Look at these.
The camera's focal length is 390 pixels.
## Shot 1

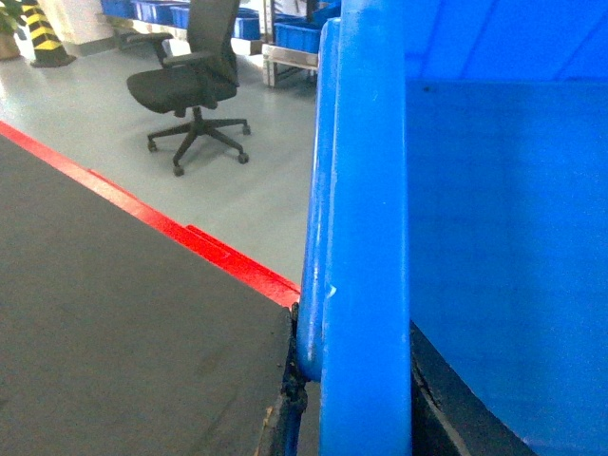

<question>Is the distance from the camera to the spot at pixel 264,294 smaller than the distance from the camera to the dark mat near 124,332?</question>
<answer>no</answer>
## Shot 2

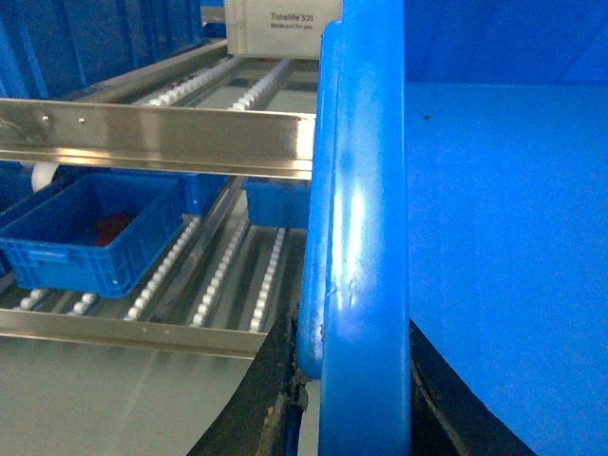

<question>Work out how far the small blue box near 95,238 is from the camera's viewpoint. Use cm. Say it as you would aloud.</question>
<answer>one hundred seventeen centimetres</answer>
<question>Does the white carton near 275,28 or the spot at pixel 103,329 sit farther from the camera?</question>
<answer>the white carton near 275,28</answer>
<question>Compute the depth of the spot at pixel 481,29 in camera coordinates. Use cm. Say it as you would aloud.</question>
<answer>twenty-three centimetres</answer>
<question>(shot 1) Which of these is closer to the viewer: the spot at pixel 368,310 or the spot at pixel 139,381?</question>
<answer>the spot at pixel 368,310</answer>
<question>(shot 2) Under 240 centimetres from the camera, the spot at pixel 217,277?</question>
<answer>yes</answer>
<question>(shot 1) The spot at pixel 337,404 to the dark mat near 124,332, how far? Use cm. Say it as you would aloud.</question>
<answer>forty-one centimetres</answer>
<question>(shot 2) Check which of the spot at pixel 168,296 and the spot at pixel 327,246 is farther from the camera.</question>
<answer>the spot at pixel 168,296</answer>
